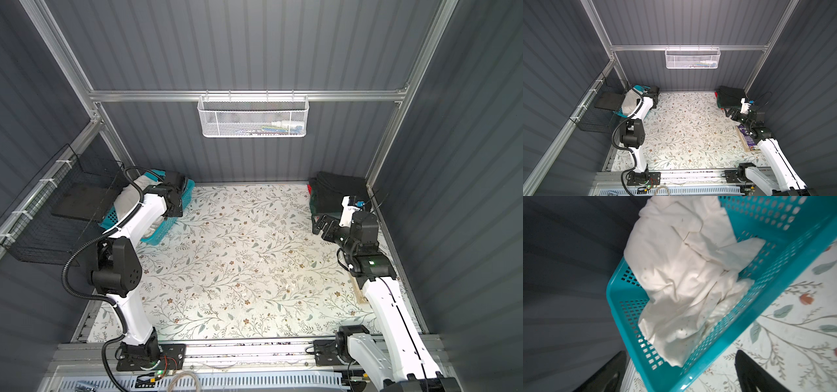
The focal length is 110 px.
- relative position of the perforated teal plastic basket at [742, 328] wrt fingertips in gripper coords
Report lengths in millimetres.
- It's 69mm right, 3mm up and 29mm forward.
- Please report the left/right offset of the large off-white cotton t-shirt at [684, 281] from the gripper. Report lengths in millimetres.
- Roughly 14mm right.
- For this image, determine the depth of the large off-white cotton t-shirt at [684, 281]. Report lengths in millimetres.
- Roughly 259mm from the viewpoint.
